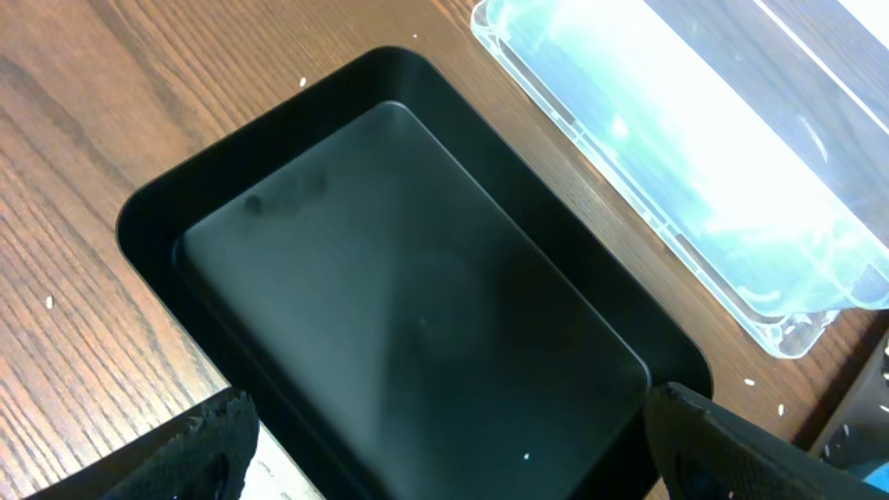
Query: Where's the black tray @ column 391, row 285 relative to the claw, left or right?
Result: left
Query: Determine if the end effector, advanced 30 cm along its pointing direction, would still be short of the black tray. Write 1 for yes and 0 for no.
Result: 0
